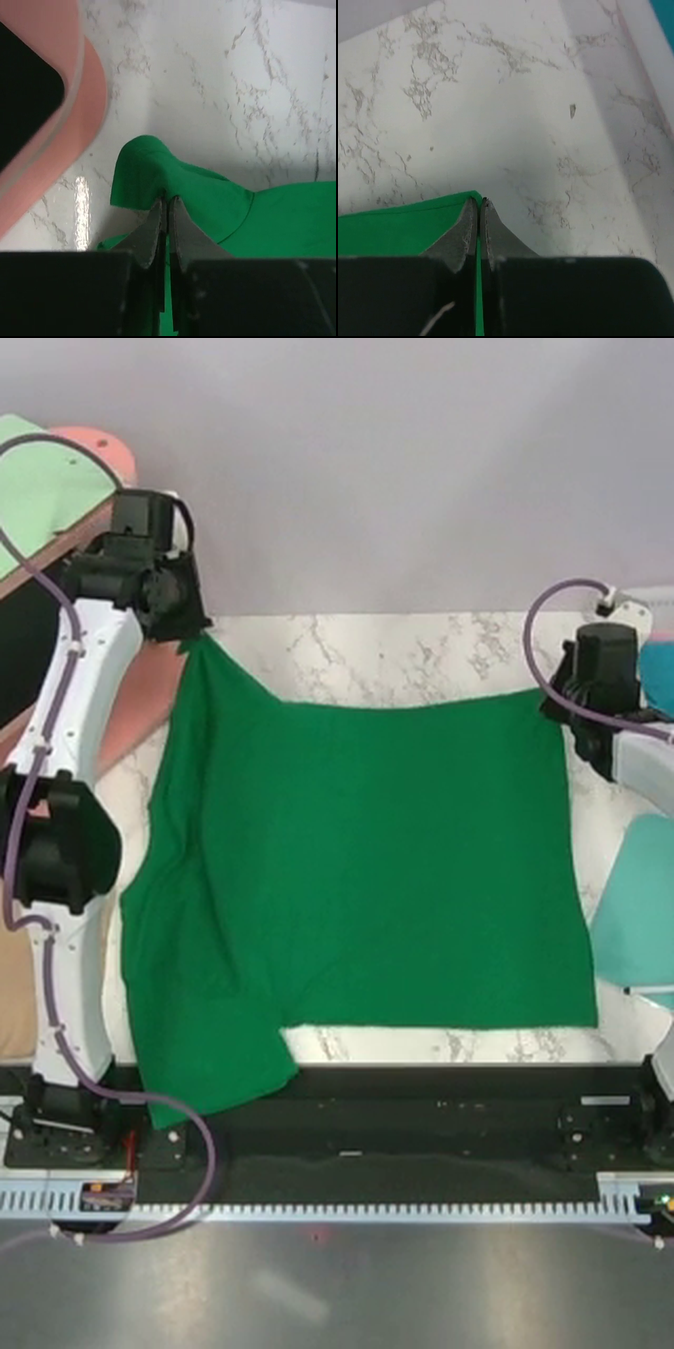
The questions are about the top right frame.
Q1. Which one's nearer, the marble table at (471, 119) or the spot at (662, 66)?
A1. The spot at (662, 66)

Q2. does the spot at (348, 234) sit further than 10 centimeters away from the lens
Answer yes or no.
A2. Yes

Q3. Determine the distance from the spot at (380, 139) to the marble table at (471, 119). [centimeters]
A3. 10.6 centimeters

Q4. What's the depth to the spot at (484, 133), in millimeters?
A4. 269 millimeters

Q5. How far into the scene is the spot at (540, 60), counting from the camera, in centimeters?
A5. 27.1 centimeters

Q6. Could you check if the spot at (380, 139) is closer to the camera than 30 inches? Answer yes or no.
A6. Yes

